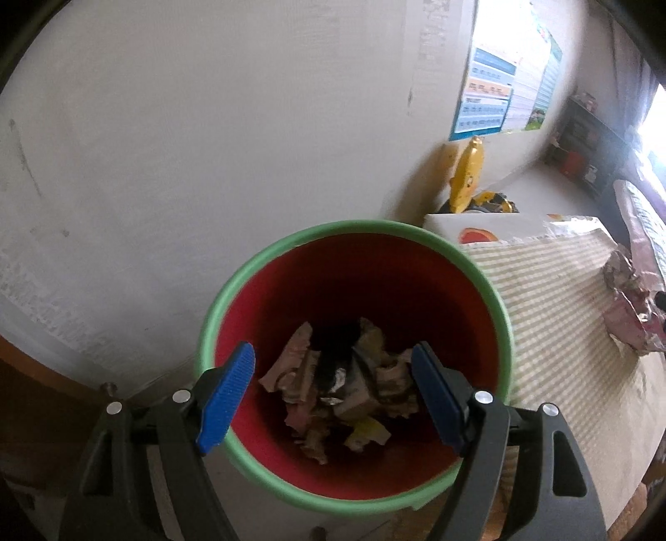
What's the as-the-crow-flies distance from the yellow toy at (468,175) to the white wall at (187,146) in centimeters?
62.8 cm
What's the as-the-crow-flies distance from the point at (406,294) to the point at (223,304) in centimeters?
18.4 cm
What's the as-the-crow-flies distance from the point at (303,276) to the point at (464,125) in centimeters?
62.6 cm
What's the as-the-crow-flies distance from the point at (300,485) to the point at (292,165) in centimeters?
38.3 cm
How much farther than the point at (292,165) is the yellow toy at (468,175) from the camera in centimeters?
20.8 cm
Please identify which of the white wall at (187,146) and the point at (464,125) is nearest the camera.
the white wall at (187,146)
